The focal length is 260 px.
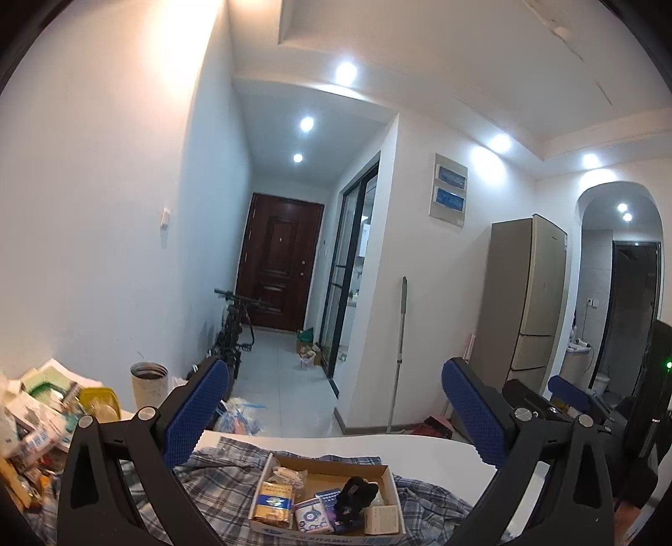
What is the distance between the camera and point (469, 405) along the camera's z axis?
0.080 metres

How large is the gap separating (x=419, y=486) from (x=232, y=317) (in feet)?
7.747

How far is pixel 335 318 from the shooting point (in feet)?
9.164

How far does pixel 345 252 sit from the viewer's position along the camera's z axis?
277.4cm

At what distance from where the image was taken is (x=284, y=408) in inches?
75.25

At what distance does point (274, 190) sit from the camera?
13.030ft

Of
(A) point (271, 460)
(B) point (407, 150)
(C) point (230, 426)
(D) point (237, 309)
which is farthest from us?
(D) point (237, 309)

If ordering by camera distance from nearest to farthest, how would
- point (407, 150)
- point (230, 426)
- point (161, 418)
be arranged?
point (161, 418), point (230, 426), point (407, 150)

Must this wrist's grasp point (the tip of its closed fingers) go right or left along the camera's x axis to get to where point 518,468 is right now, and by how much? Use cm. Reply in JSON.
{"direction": "right", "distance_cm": 4.7}

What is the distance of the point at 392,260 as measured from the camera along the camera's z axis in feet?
5.335

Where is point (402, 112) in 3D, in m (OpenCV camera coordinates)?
(0.503, -1.276, 1.575)

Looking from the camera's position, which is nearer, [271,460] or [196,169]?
[271,460]

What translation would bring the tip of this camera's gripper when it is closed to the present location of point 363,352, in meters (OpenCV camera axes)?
(0.178, 0.412, 1.492)

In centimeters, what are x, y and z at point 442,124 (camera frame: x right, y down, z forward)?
(85.3, -127.0, 164.7)

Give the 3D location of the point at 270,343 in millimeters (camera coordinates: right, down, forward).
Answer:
(-911, 842, 3489)

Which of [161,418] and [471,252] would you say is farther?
[471,252]

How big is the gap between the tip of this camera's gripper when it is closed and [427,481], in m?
0.540

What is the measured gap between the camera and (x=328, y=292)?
3269 mm

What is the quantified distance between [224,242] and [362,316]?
1.817 m

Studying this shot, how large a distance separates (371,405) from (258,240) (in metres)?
3.167

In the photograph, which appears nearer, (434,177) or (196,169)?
(196,169)

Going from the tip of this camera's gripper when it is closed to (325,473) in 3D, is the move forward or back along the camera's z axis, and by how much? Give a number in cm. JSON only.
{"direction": "forward", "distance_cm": 28.7}

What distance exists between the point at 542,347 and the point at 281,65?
272.2cm

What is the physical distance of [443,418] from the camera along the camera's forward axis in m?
1.679

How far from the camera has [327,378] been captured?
105.44 inches

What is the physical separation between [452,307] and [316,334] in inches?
82.98

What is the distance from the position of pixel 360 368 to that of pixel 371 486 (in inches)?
52.05
